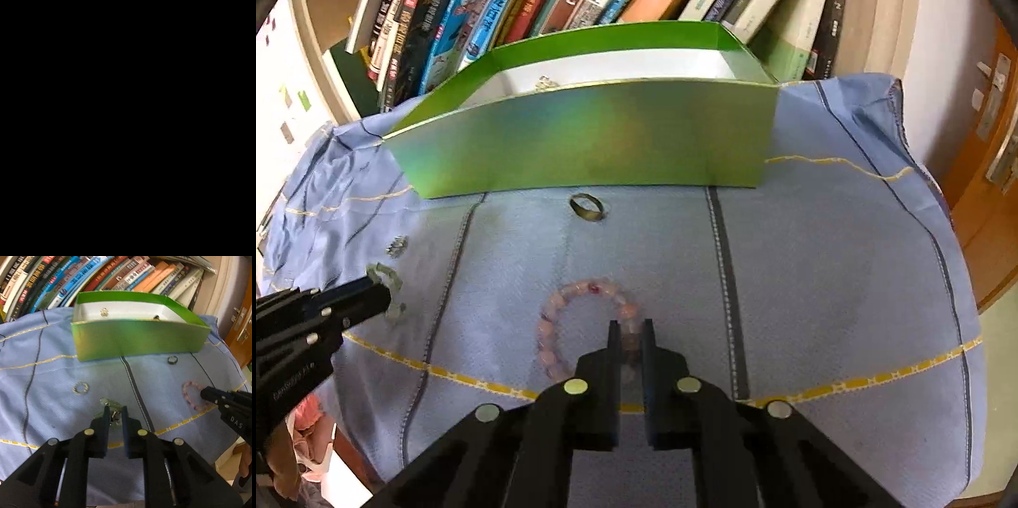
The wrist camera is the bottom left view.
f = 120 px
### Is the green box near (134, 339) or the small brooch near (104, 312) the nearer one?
green box

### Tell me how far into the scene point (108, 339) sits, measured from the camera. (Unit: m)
0.164

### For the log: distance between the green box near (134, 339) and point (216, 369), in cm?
21.9

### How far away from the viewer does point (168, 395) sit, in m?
0.173

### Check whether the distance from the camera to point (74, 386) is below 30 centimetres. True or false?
True.

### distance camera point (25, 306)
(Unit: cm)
18.4

